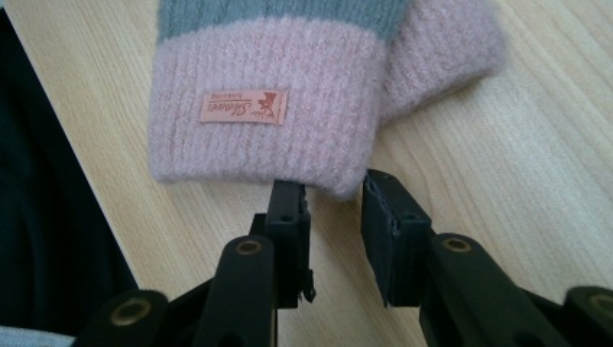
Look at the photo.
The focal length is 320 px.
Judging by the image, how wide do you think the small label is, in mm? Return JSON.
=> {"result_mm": 11}
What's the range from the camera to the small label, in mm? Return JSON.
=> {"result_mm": 101}
